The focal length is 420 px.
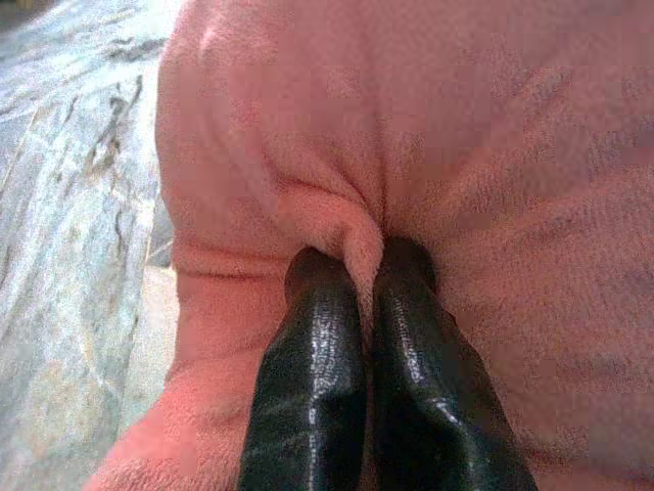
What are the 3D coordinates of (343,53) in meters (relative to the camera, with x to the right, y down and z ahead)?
(0.003, -0.036, 0.078)

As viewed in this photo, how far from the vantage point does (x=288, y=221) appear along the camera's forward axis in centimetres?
8.9

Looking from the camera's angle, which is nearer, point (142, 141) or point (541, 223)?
point (541, 223)

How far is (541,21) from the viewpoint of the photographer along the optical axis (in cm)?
6.8

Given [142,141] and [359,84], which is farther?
[142,141]

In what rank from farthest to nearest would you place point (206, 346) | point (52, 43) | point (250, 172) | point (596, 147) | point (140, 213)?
point (52, 43)
point (140, 213)
point (206, 346)
point (250, 172)
point (596, 147)

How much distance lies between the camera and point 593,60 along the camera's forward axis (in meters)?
0.07

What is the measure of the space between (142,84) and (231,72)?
0.87 metres

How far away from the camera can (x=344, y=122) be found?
0.271 feet

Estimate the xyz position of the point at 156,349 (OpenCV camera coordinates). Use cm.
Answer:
(-21.2, 12.6, 50.7)

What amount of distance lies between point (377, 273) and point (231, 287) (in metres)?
0.05

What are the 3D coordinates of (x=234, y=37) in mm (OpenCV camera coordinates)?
(-19, -43, 84)

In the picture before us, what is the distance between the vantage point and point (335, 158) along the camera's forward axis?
8.6cm

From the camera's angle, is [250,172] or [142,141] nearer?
[250,172]

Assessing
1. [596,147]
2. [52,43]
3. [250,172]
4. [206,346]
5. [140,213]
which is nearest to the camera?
[596,147]

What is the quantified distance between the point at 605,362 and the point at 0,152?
106.2cm

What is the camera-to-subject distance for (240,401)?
0.09 meters

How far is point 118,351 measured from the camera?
0.52 metres

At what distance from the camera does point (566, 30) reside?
6.7 cm

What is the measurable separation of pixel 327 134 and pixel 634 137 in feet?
0.17

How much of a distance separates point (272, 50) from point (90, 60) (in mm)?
1071

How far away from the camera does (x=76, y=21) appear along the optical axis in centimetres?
107.0

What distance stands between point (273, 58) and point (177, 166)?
0.140ft
